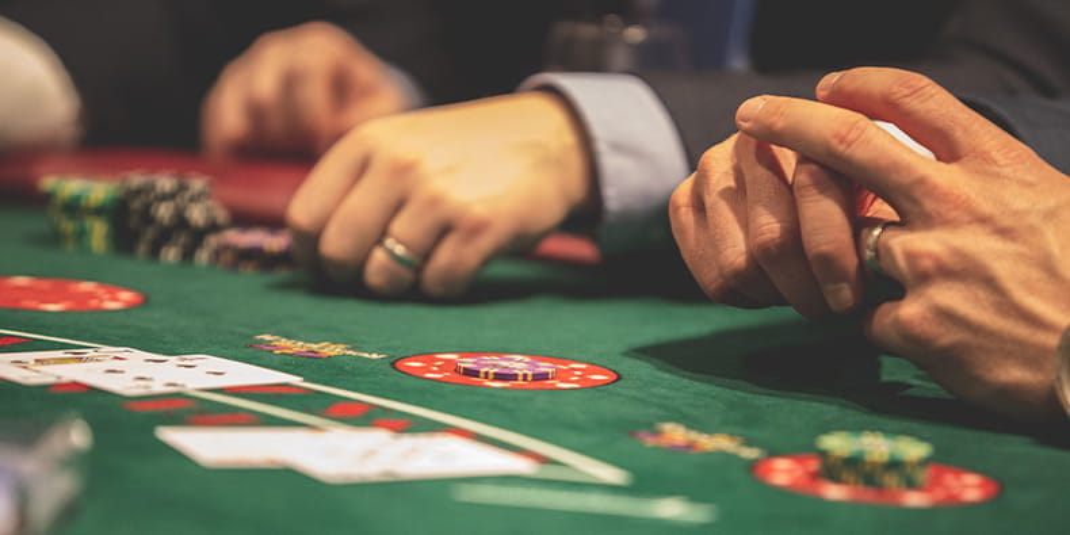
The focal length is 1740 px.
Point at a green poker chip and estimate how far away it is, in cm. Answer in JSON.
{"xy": [874, 459], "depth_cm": 61.1}
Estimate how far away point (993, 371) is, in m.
0.714
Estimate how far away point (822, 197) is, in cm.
75.4
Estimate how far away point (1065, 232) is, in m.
0.718
